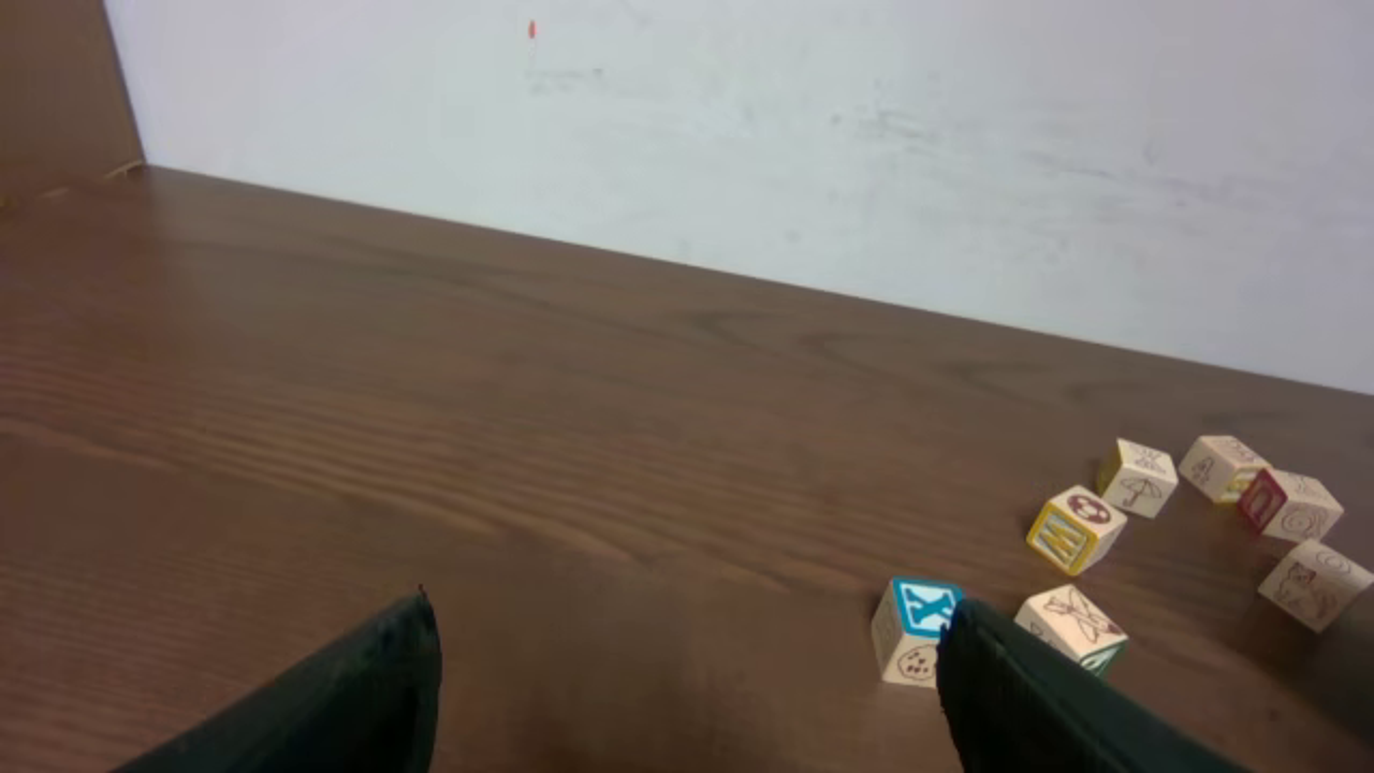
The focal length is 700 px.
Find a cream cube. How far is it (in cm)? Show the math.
Location: (1224, 464)
Edges: (1201, 488), (1241, 443)
Size in the image = √((1241 − 1201)² + (488 − 443)²) = 60 px
Real size ≈ 3.6 cm
Distance from the camera = focal length × real size / size in the image = 700 × 3.6 / 60 = 42.0 cm
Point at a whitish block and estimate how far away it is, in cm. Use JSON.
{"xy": [1057, 615], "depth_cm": 29.0}
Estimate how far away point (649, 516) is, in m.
0.35
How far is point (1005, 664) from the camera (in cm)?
7.8
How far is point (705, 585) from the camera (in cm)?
31.5
